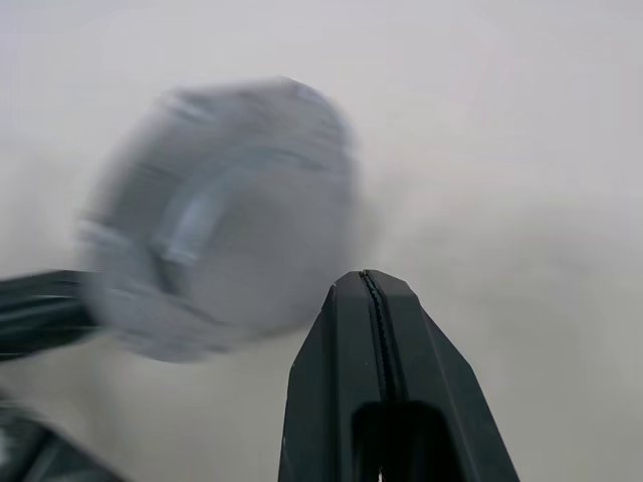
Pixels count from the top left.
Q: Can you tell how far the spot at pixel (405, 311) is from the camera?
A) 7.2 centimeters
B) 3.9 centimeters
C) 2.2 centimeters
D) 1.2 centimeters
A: A
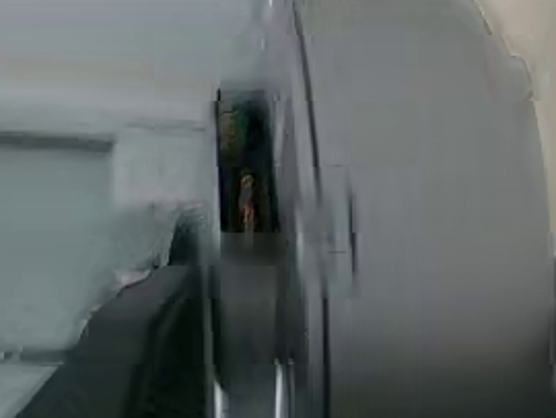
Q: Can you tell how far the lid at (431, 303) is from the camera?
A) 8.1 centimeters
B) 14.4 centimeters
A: A
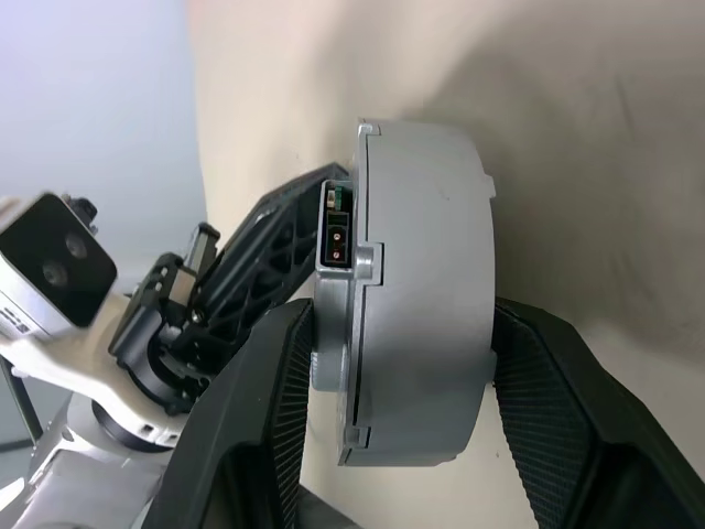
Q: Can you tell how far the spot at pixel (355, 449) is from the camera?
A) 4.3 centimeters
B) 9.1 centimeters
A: B
